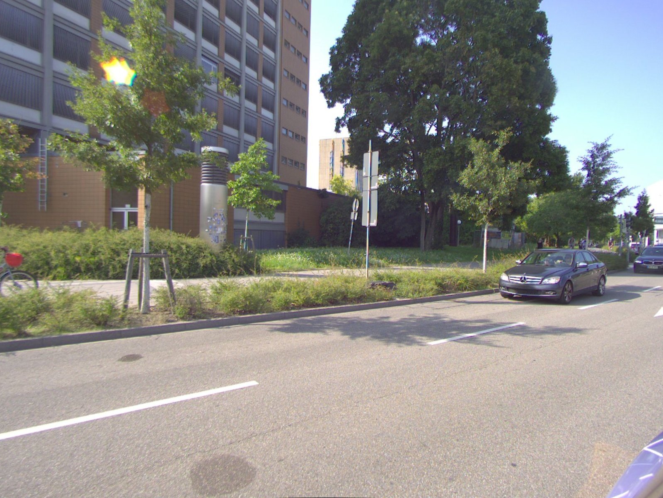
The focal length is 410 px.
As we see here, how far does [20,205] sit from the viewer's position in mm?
22387

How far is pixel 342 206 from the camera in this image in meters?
34.6

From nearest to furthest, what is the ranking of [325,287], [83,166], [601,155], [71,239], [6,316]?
[6,316] → [83,166] → [325,287] → [71,239] → [601,155]

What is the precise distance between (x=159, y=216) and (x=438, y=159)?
14.9m

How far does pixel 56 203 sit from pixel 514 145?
27.2 metres

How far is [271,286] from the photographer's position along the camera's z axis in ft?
30.7

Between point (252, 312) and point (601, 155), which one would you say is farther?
point (601, 155)

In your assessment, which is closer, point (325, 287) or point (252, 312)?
point (252, 312)

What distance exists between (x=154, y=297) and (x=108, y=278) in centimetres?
464

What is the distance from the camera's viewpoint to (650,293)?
13.0m

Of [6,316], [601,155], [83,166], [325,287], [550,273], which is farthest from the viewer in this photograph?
[601,155]

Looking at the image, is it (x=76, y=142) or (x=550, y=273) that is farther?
(x=550, y=273)

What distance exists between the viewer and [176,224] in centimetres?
2133

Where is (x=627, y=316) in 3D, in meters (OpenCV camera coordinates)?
(6.35, 1.38, 8.90)

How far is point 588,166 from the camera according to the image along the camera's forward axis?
22749 mm

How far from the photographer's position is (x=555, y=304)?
34.2 ft

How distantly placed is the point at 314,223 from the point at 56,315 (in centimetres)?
2775

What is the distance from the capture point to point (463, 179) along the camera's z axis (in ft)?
47.7

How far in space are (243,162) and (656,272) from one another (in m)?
22.0

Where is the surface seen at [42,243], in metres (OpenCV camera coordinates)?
(-8.55, -0.15, 12.07)

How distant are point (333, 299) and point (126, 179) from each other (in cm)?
503

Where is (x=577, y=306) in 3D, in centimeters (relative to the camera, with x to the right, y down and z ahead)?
(613, 137, 1036)

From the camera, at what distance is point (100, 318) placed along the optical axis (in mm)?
6624
